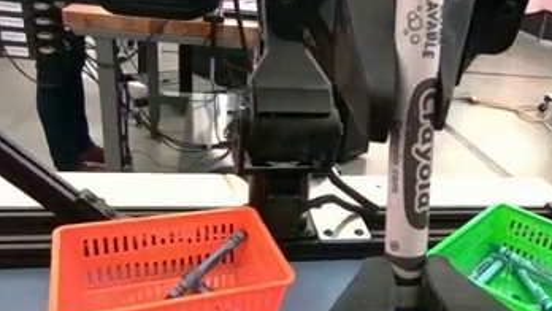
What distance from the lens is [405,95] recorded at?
3.72 inches

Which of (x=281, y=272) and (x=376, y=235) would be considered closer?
(x=281, y=272)

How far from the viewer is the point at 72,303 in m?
0.374

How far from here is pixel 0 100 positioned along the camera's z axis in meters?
3.075

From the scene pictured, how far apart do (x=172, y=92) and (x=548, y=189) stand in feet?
7.784

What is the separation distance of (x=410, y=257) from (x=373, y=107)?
0.032m

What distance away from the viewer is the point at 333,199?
52.6 centimetres

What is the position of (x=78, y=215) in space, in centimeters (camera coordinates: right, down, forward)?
(-15.6, 4.9, 43.8)

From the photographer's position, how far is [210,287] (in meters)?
0.422

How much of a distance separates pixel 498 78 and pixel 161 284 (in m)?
4.971

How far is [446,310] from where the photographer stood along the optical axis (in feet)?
0.246

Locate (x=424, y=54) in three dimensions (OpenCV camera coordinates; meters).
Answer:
(0.026, -0.018, 0.089)

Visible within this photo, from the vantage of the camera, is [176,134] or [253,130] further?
[176,134]

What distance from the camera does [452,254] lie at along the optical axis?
0.418m

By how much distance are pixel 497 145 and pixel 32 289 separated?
128.53 inches

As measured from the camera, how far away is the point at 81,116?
192.5 centimetres

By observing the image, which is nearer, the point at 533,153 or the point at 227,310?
the point at 227,310
